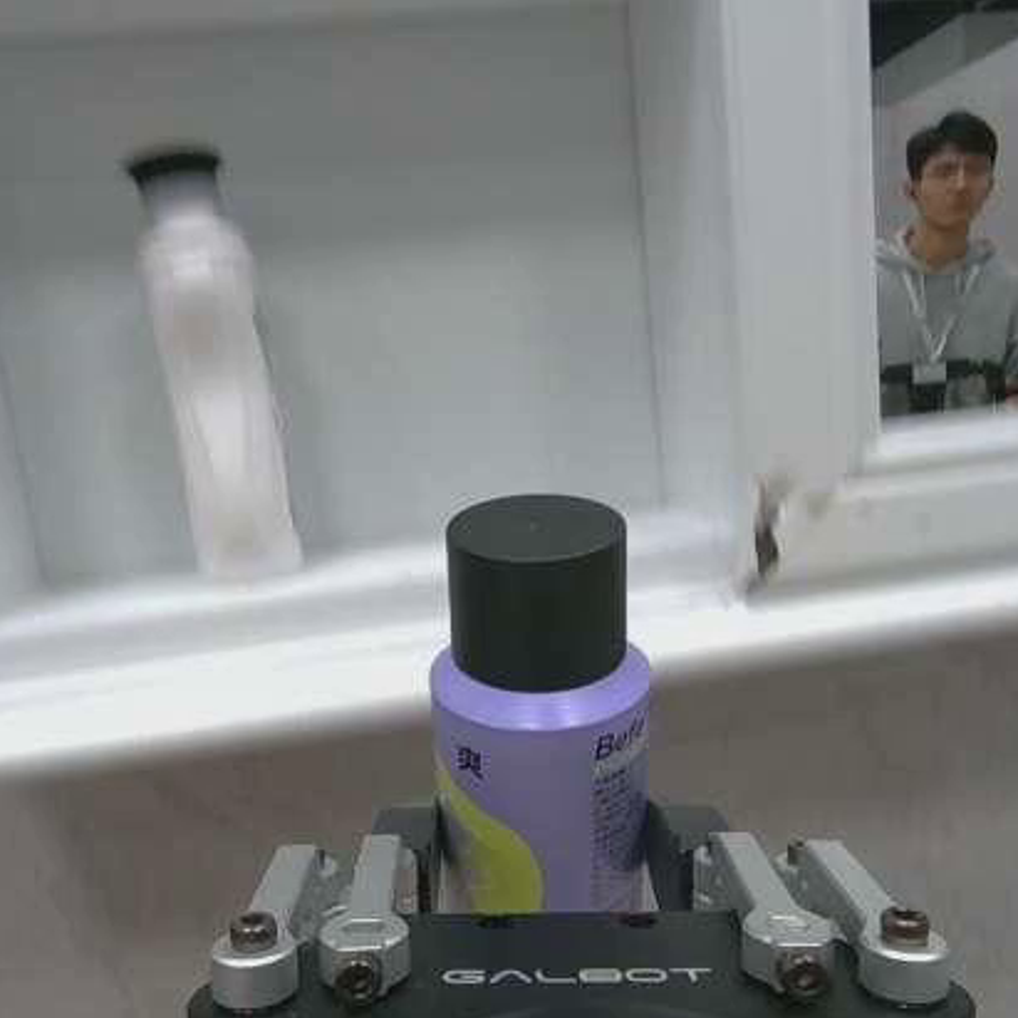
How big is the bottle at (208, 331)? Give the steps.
Real span ≈ 14.8 cm
Opposite edges: (174, 150), (256, 576)
Span in the image = √((256 − 174)² + (576 − 150)²) = 434 px
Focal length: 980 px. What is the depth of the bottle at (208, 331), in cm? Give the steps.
Distance = focal length × real span / span in the image = 980 × 14.8 / 434 = 33.4 cm
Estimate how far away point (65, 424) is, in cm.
39.8
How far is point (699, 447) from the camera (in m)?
0.380
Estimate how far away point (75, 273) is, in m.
0.388
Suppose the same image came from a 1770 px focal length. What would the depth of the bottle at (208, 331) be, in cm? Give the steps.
Distance = focal length × real span / span in the image = 1770 × 14.8 / 434 = 60.4 cm
